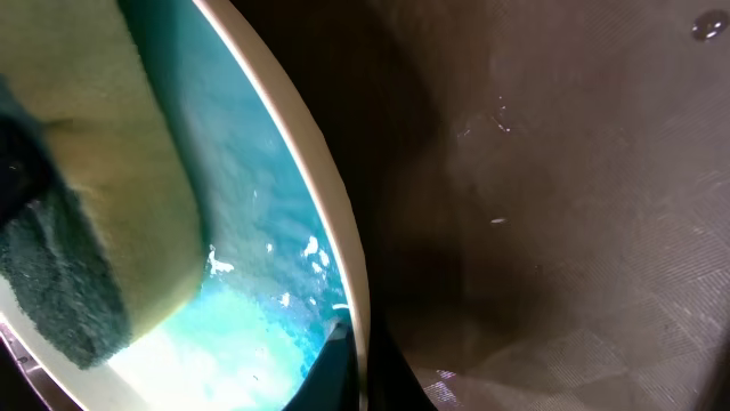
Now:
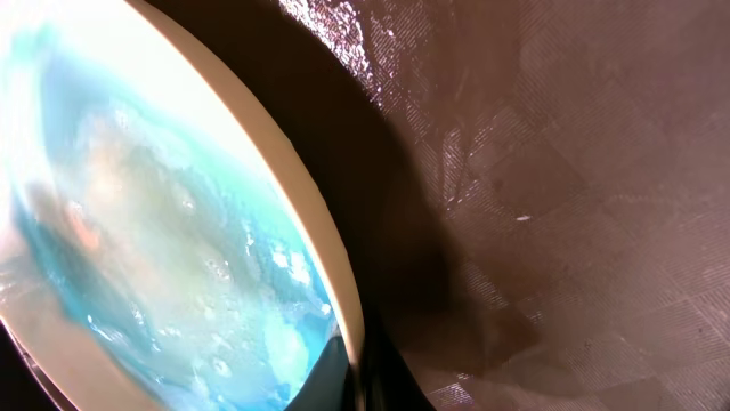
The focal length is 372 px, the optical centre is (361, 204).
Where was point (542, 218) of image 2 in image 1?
[515, 220]
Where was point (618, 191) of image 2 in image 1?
[585, 193]
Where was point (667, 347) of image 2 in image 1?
[637, 344]
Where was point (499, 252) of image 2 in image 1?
[476, 253]
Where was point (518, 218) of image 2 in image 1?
[493, 220]
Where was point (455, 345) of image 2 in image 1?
[439, 343]
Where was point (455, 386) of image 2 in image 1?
[440, 384]
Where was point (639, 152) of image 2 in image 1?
[602, 156]
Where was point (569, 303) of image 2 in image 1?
[544, 301]
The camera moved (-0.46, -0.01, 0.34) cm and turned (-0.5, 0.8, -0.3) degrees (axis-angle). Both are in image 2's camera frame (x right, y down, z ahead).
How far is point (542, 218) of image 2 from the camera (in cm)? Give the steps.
In image 1: (515, 220)
Lens distortion: small
Without the rotation = (515, 220) rotated by (0.5, -0.8, 0.3) degrees = (509, 217)
Parallax in x = 509 - 542 = -33 px
Pixels from centre = 509 - 361 = 148 px
Depth = (focal length * move right - pixels from centre * move ahead) / parallax = (372 * (-0.46) - 148 * 0.34) / (-33) = (-171.12 - 50.32) / (-33) = -221.44 / (-33) = 6.7 cm
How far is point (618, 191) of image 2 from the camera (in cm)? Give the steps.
In image 1: (585, 193)
Lens distortion: small
Without the rotation = (585, 193) rotated by (0.5, -0.8, 0.3) degrees = (578, 191)
Parallax in x = 578 - 618 = -40 px
Pixels from centre = 578 - 361 = 217 px
Depth = (focal length * move right - pixels from centre * move ahead) / parallax = (372 * (-0.46) - 217 * 0.34) / (-40) = (-171.12 - 73.78) / (-40) = -244.9 / (-40) = 6.1 cm
